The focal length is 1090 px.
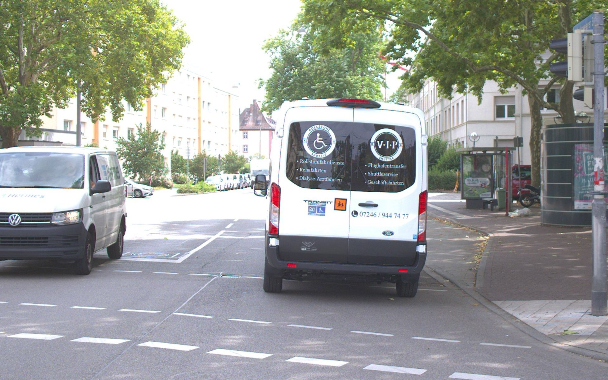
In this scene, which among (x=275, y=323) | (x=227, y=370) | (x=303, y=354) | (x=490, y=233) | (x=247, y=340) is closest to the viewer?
(x=227, y=370)

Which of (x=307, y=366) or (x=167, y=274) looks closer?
(x=307, y=366)

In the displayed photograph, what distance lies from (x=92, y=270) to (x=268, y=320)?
5.65m

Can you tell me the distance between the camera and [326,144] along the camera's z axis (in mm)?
12702

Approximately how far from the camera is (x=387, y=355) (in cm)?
944

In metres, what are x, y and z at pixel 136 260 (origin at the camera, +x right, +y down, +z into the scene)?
(-2.91, 1.30, 19.06)

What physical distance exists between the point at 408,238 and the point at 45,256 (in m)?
5.84

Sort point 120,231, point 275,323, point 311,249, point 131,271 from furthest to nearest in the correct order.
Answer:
point 120,231 → point 131,271 → point 311,249 → point 275,323

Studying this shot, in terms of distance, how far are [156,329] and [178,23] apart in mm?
43900

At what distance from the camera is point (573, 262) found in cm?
1844

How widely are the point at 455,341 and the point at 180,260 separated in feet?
30.8

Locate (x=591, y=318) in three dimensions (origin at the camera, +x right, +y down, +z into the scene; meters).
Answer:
(3.21, 1.46, 12.03)

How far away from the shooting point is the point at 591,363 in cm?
932

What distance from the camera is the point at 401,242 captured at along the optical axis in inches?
499

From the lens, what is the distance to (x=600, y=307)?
1285 centimetres

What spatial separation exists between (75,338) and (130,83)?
155ft

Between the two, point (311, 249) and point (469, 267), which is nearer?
point (311, 249)

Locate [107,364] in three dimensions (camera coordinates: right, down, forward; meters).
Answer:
(-1.54, 1.40, 8.60)

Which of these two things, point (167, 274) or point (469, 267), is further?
point (469, 267)

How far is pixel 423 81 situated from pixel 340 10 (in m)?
9.75

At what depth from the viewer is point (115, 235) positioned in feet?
58.1

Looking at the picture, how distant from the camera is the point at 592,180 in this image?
28403mm

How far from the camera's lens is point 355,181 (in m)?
12.7
